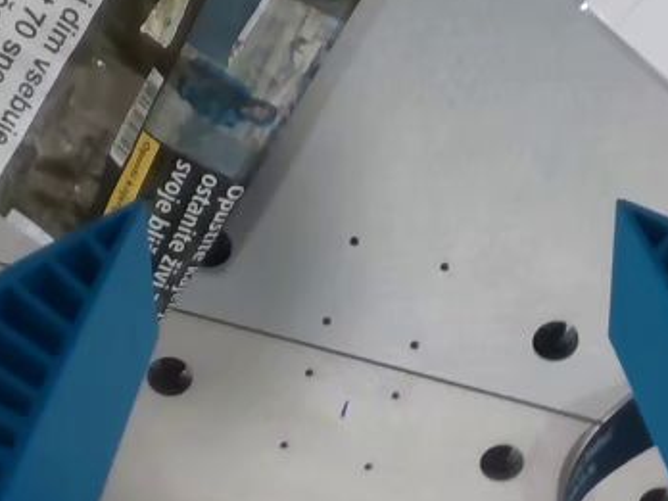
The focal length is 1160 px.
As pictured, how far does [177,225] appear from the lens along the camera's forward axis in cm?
39.8

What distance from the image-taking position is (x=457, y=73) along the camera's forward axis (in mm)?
408

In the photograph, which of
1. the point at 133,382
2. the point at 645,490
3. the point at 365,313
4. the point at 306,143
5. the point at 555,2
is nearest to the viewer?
the point at 133,382

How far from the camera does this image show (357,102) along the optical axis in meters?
0.414

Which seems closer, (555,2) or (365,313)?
(555,2)

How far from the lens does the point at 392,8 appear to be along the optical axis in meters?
0.398

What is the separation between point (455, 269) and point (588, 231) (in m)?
0.052

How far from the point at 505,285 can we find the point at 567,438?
7.6cm

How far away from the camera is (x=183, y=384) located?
469 millimetres

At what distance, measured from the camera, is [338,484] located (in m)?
0.489

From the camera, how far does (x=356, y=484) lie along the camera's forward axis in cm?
48.8

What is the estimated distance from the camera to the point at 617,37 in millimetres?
399

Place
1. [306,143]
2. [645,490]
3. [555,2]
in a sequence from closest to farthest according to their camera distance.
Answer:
1. [555,2]
2. [306,143]
3. [645,490]

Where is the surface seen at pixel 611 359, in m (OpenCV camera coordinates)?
(0.110, 0.043, 0.458)

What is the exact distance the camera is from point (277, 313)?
0.454m

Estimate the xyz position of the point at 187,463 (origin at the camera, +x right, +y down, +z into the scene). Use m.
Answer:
(-0.060, 0.088, 0.486)

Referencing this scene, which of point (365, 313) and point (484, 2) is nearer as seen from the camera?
point (484, 2)

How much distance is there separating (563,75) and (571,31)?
1.6 centimetres

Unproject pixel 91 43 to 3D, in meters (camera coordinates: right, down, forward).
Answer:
(-0.084, -0.072, 0.404)

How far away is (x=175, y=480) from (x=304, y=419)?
0.203ft

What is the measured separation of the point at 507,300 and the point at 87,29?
18.5cm

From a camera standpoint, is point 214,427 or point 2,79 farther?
point 214,427

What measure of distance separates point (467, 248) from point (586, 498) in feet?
0.420
